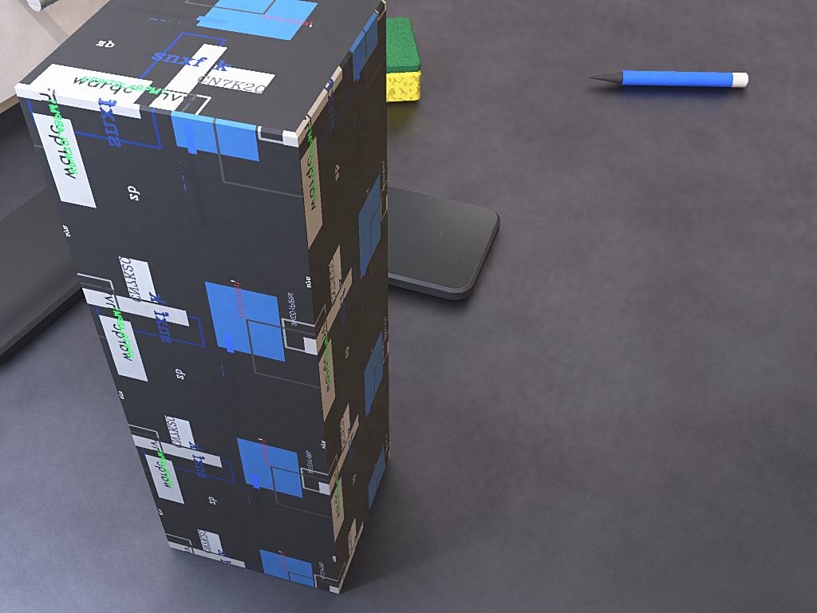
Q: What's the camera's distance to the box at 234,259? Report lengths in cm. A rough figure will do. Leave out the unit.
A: 23
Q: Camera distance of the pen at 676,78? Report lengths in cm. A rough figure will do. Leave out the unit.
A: 59
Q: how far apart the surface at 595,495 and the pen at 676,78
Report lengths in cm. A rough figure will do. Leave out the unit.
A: 33
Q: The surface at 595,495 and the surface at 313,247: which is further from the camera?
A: surface at 595,495
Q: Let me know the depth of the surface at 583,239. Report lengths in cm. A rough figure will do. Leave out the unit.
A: 49
